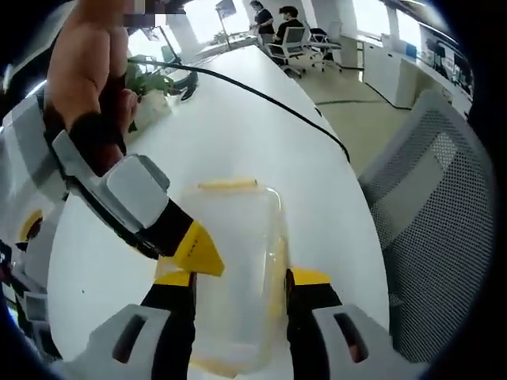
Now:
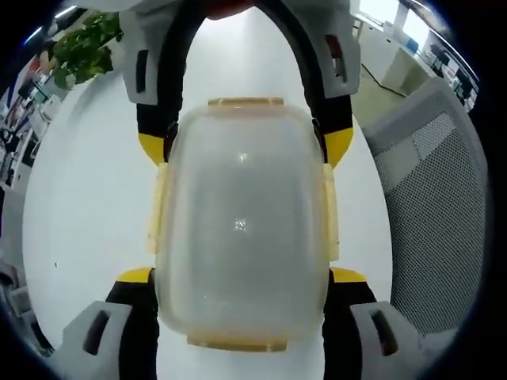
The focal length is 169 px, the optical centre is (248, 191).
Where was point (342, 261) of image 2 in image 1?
hidden
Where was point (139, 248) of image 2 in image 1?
hidden
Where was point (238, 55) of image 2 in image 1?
[240, 117]
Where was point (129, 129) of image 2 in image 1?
hidden
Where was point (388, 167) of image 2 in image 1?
[388, 212]
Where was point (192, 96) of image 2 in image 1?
[199, 166]
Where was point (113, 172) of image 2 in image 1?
hidden
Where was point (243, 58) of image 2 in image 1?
[244, 121]
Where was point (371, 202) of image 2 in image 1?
[363, 256]
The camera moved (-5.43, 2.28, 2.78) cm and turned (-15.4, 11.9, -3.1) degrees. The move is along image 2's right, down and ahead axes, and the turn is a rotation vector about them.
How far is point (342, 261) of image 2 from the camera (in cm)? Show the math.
Match in image 1: hidden, so can't triangulate
Estimated depth ≈ 15.0 cm
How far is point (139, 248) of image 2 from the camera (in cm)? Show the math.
Match in image 1: hidden, so can't triangulate
Estimated depth ≈ 15.8 cm
